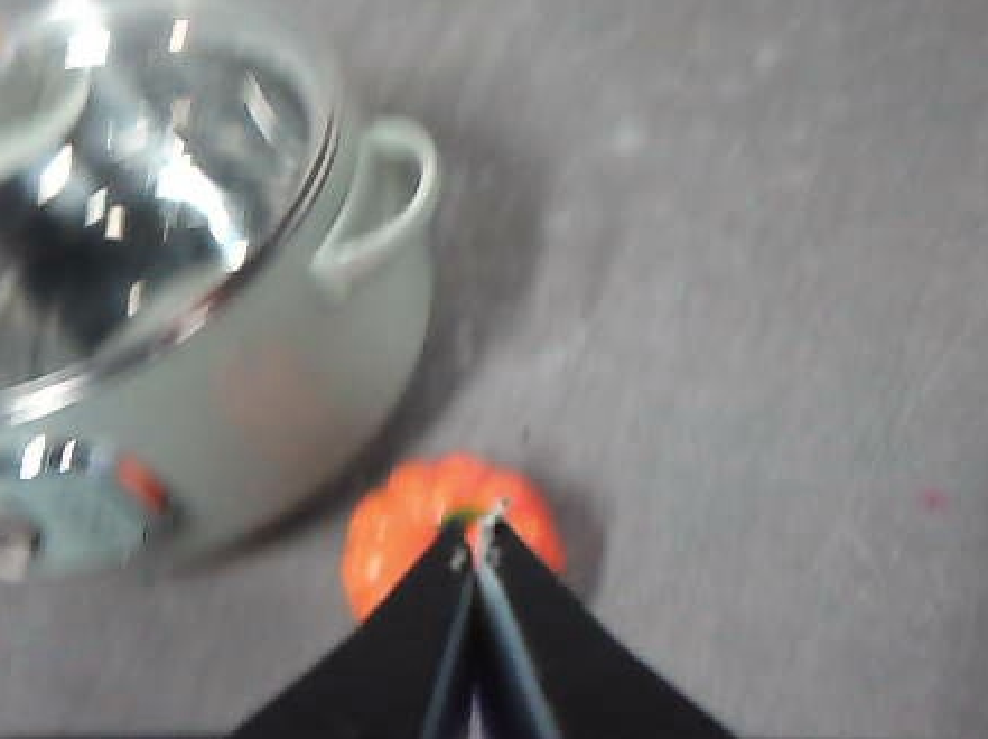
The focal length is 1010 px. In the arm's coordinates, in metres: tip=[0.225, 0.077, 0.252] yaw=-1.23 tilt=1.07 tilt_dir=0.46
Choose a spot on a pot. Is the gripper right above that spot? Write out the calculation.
Pot: at (104, 285)
Spot straight below the gripper: below the picture
Gap right in the picture ≈ -0.232 m
Gap up in the picture ≈ 0.279 m
Picture right, in the arm's axes = (cos(yaw), sin(yaw)) = (cos(-1.23), sin(-1.23)) = (0.334, -0.942)
Picture up, in the arm's axes = (-sin(yaw), cos(yaw)) = (0.942, 0.334)
Move = gap right × picture right + gap up × picture up = -0.232 × (0.334, -0.942) + 0.279 × (0.942, 0.334) = (0.185, 0.312) m
Target = tip + move = (0.225, 0.077) + (0.185, 0.312) = (0.410, 0.389) m
Length of the move = √(0.185² + 0.312²) = 0.363 m
Lined up (within 0.02 m)? 0.363 ≥ 0.02, so no
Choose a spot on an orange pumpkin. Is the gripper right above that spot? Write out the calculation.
Orange pumpkin: at (397, 520)
Spot straight below the gripper: below the picture
Gap right in the picture ≈ -0.067 m
Gap up in the picture ≈ 0.117 m
Picture right, in the arm's axes = (cos(yaw), sin(yaw)) = (cos(-1.23), sin(-1.23)) = (0.334, -0.942)
Picture up, in the arm's axes = (-sin(yaw), cos(yaw)) = (0.942, 0.334)
Move = gap right × picture right + gap up × picture up = -0.067 × (0.334, -0.942) + 0.117 × (0.942, 0.334) = (0.088, 0.102) m
Target = tip + move = (0.225, 0.077) + (0.088, 0.102) = (0.313, 0.179) m
Length of the move = √(0.088² + 0.102²) = 0.135 m
Lined up (within 0.02 m)? 0.135 ≥ 0.02, so no
